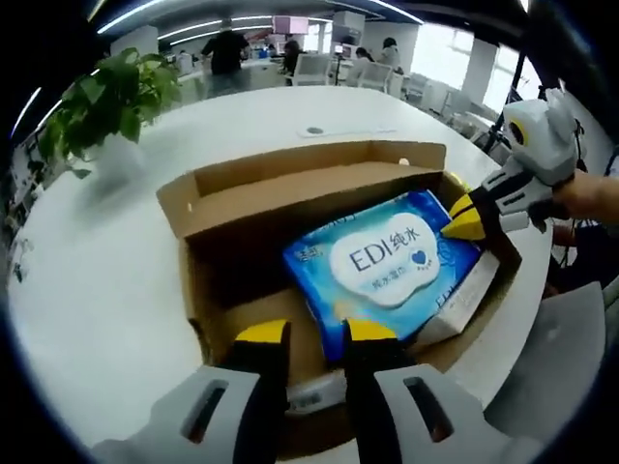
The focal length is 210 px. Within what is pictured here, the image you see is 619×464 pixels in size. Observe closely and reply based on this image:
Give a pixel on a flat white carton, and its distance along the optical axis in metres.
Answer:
(465,299), 0.135 metres

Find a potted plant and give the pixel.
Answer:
[105, 105]

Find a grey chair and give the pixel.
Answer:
(551,367)

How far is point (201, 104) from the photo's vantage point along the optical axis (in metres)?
0.62

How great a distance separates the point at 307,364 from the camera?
0.485 feet

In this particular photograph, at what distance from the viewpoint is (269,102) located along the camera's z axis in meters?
0.60

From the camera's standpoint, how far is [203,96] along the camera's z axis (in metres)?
2.08

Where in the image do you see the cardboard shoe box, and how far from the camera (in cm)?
(209, 289), 14.1 cm

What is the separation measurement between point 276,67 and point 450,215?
119.93 inches

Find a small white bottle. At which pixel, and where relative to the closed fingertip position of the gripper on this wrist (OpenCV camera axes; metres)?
(313, 391), offset (0.000, 0.068, -0.009)

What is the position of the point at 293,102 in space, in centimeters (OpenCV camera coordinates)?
(-8.1, -43.9, 60.4)

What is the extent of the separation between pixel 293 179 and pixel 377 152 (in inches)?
6.75

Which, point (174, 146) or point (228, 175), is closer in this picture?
point (228, 175)

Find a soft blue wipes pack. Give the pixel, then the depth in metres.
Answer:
(386, 261), 0.162 metres

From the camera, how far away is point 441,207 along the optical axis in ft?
0.63

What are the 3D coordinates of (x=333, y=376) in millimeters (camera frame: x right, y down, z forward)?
(12, 111, 126)

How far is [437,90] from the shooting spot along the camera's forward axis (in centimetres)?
330.8

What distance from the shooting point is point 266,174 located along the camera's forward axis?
28.1 centimetres

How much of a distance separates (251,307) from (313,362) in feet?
0.26

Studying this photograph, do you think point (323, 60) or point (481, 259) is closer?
point (481, 259)

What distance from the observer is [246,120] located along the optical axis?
0.48 metres

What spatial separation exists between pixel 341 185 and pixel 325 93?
0.79 m

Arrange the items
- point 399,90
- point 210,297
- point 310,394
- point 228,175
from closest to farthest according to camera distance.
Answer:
point 310,394, point 210,297, point 228,175, point 399,90
